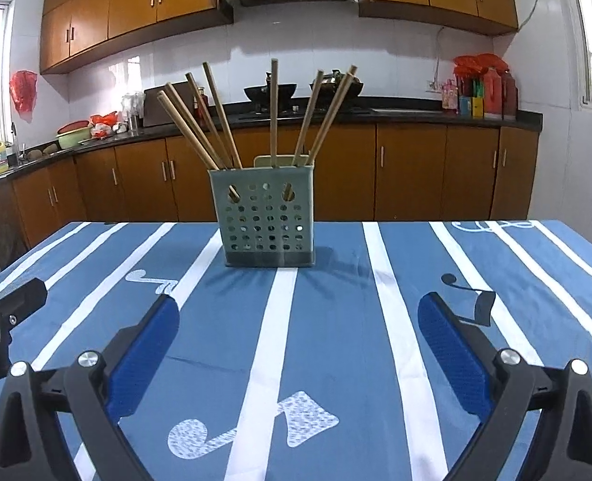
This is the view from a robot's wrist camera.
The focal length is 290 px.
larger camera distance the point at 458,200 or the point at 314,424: The point at 458,200
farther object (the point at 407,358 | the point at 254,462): The point at 407,358
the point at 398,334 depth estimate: 11 in
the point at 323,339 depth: 11 in
